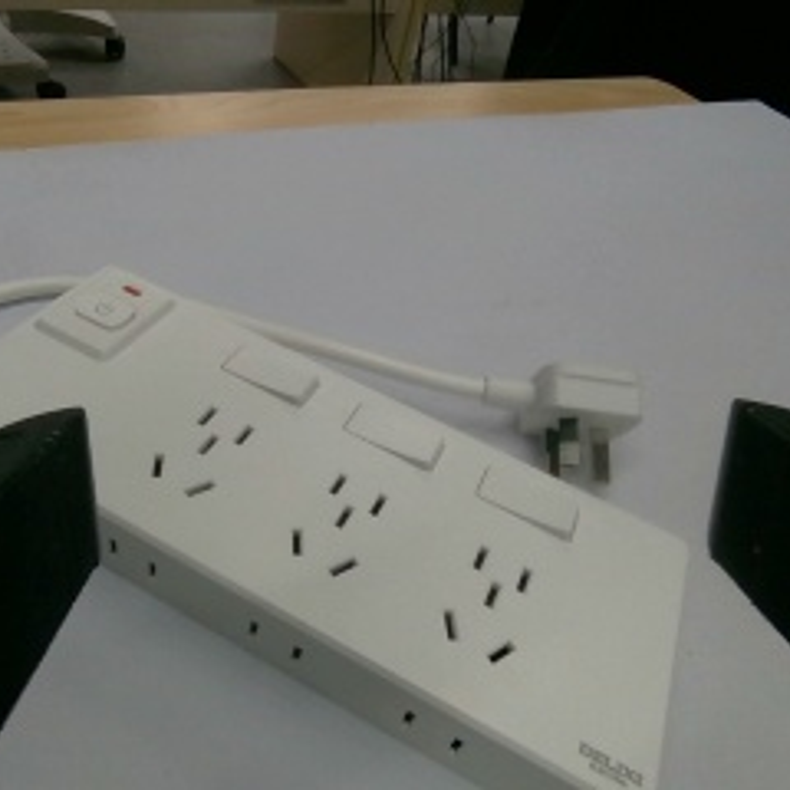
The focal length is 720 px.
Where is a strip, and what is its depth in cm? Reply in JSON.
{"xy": [340, 528], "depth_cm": 19.4}
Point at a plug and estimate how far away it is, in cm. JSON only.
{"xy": [584, 422], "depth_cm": 24.6}
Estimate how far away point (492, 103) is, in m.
0.553
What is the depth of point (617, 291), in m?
0.351
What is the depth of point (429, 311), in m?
0.312
